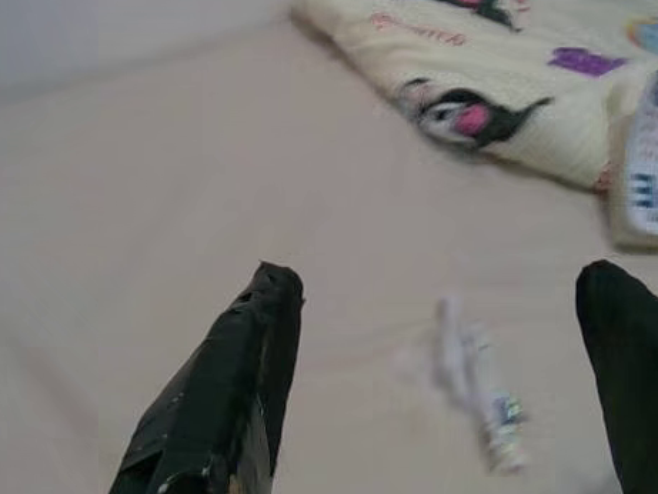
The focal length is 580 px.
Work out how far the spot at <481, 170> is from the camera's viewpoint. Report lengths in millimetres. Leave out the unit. 725
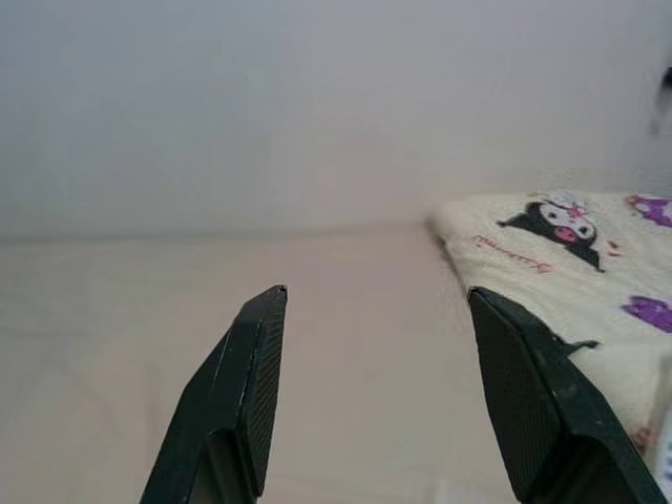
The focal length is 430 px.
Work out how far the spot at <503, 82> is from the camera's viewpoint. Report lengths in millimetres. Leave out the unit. 899
